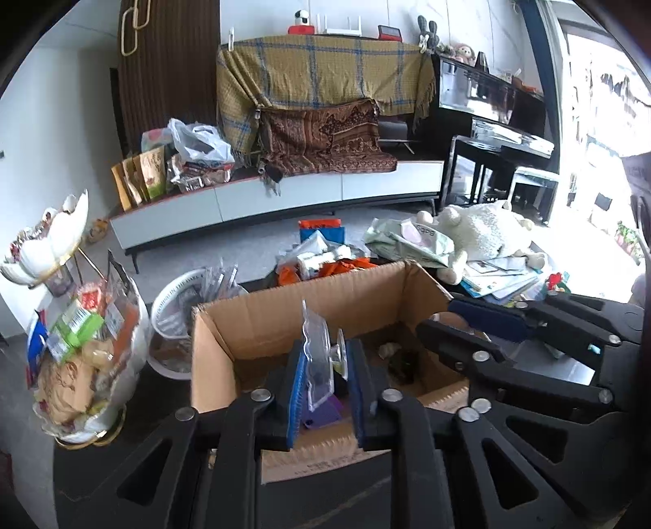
Prompt: Which is closest to the camera between the white bowl at (130, 391) and the point at (396, 189)?
A. the white bowl at (130, 391)
B. the point at (396, 189)
Response: A. the white bowl at (130, 391)

Prompt: Calculate the distance from the open cardboard box at (293, 313) to the white bowl at (130, 391).
A. 4.8 cm
B. 49.2 cm
C. 22.7 cm
D. 10.5 cm
Response: C. 22.7 cm

Prompt: Depth reading at the open cardboard box at (293, 313)?
A. 24.5 cm
B. 13.1 cm
C. 45.8 cm
D. 7.0 cm
Response: A. 24.5 cm

